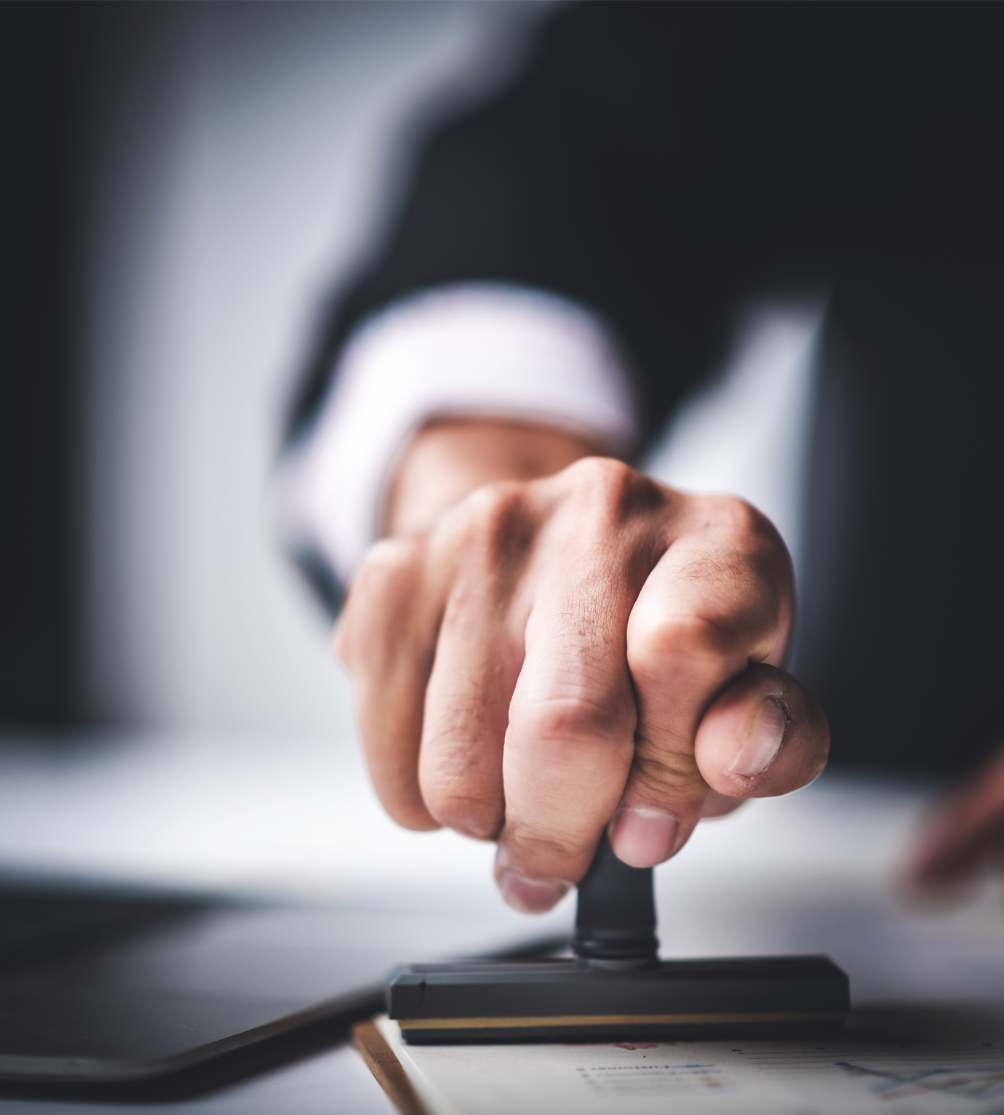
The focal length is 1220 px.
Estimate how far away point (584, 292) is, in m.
0.290
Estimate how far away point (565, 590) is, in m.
0.109
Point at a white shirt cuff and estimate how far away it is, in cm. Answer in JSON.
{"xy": [433, 384], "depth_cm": 26.8}
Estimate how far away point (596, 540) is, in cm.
11.2
